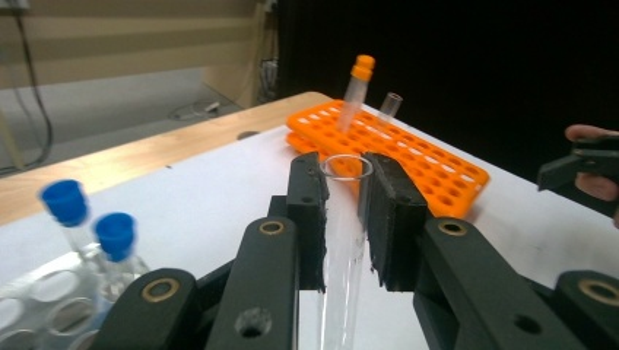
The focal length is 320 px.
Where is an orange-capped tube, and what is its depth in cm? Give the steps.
Pixel: (355, 91)
Edges: (344, 132), (366, 56)
Span in pixels = √((366 - 344)² + (132 - 56)²) = 79 px
True span ≈ 10.1 cm
Distance = focal length · true span / span in pixels = 320 · 10.1 / 79 = 40.9 cm
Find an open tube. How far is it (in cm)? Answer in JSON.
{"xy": [390, 105], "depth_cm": 35.5}
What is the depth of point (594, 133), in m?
0.311
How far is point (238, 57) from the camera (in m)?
1.717
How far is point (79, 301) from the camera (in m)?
0.157
